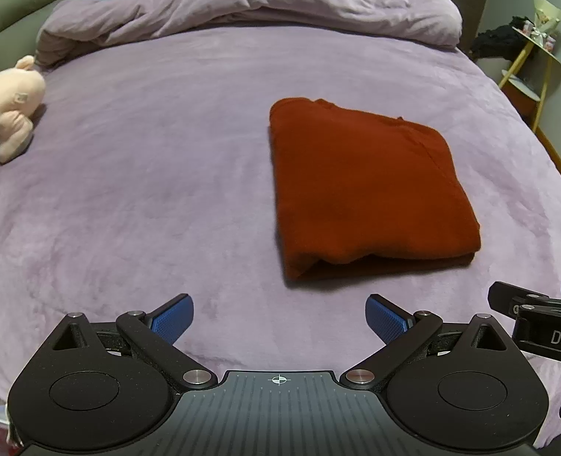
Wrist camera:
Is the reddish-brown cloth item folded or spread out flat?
It looks folded over.
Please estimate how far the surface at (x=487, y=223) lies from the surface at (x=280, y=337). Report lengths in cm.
Just about 30.7 cm.
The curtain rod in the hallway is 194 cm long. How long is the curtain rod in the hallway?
The curtain rod in the hallway is 194 cm long.
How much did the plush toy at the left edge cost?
Can't tell from the photo.
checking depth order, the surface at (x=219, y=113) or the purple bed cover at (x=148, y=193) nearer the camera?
The purple bed cover at (x=148, y=193) is closer to the camera.
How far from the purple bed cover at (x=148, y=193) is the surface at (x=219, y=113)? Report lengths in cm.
Just about 18.1 cm.
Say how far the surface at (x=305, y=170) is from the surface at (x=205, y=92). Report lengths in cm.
They're about 30.8 cm apart.
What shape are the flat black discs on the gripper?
They are round.
